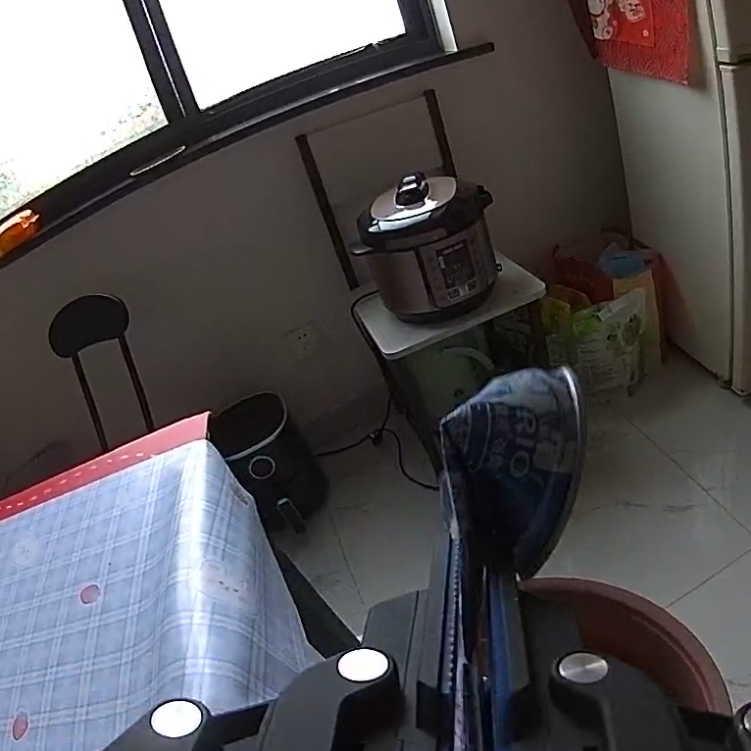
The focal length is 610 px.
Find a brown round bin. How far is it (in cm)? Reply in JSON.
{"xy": [668, 645], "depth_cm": 37.8}
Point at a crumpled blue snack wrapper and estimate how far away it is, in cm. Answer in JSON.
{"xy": [516, 473], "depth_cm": 11.6}
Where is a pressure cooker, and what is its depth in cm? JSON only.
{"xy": [432, 252], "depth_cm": 118.2}
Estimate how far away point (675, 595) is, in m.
1.125
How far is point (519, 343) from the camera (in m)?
1.636
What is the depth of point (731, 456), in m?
1.365
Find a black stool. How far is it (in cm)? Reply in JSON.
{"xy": [88, 325], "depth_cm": 114.8}
